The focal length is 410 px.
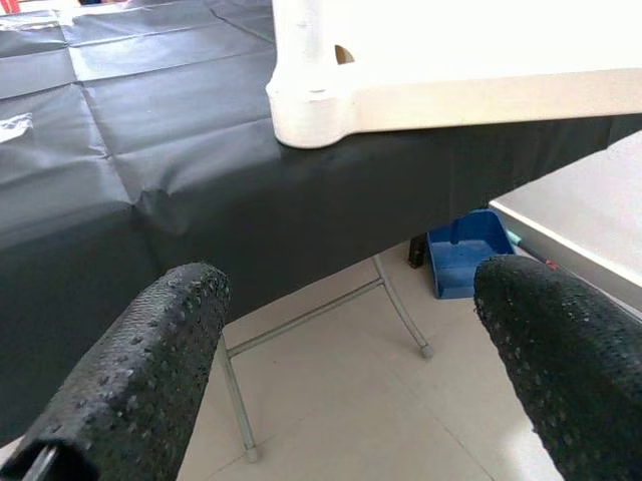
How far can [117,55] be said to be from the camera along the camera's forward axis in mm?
552

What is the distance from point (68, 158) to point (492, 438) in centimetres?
89.3

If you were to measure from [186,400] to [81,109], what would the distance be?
0.423m

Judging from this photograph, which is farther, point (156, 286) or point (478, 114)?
point (478, 114)

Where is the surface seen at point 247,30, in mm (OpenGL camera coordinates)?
(-120, 321, -642)

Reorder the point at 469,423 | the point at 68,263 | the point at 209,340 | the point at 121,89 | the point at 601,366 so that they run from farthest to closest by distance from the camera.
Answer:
the point at 469,423, the point at 121,89, the point at 68,263, the point at 209,340, the point at 601,366

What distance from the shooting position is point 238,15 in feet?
2.385

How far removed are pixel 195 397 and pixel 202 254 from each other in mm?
222

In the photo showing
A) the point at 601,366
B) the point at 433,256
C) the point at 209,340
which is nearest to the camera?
the point at 601,366

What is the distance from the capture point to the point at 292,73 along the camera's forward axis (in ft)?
0.964

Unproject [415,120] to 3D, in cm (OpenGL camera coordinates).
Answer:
(7.5, 9.0, -32.4)

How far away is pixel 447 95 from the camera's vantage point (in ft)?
1.037

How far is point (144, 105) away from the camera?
0.402m

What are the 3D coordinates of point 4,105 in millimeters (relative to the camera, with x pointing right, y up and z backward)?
(-331, 131, -419)

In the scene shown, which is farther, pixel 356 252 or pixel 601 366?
pixel 356 252

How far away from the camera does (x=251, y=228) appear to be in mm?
302

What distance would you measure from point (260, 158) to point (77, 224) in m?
0.132

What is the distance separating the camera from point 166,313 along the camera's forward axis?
0.072 meters

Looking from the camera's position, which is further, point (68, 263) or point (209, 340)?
point (68, 263)

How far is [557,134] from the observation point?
1.390 feet

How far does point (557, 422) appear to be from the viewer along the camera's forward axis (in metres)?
0.070

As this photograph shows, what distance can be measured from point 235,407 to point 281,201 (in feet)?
2.057

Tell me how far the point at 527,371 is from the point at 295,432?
866 mm
